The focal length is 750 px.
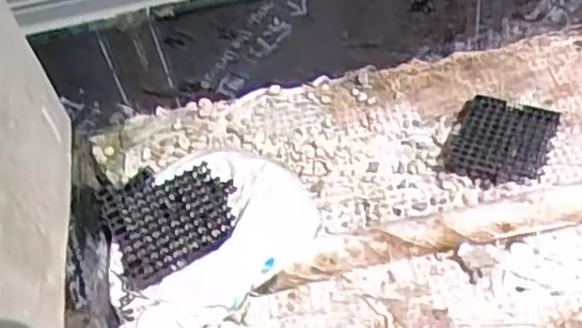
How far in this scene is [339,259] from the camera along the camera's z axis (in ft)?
5.361

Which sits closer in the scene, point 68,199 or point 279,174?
point 68,199

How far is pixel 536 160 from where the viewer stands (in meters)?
1.782

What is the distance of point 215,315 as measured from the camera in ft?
5.182

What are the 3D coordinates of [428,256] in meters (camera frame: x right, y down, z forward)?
(0.301, 0.204, 1.633)

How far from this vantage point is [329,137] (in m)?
1.896

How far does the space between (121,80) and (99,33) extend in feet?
0.519

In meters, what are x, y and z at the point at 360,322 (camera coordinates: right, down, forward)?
(0.146, 0.332, 1.581)

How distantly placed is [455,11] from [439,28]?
6.5 cm

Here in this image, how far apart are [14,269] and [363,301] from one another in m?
0.736

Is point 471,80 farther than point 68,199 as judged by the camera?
Yes

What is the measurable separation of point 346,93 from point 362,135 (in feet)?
0.457

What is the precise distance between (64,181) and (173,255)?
0.266 m

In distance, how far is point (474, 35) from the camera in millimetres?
1997

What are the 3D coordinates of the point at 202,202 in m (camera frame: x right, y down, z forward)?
(-0.191, 0.083, 1.643)

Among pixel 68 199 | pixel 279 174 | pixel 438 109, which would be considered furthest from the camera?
pixel 438 109

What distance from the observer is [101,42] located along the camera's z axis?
1.757 metres

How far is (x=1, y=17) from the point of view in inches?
50.29

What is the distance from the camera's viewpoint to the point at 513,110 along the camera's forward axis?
1897 millimetres

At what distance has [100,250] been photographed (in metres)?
1.607

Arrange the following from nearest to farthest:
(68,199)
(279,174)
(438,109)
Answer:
(68,199) → (279,174) → (438,109)

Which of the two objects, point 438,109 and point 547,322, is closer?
point 547,322

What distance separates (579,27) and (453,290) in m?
0.900
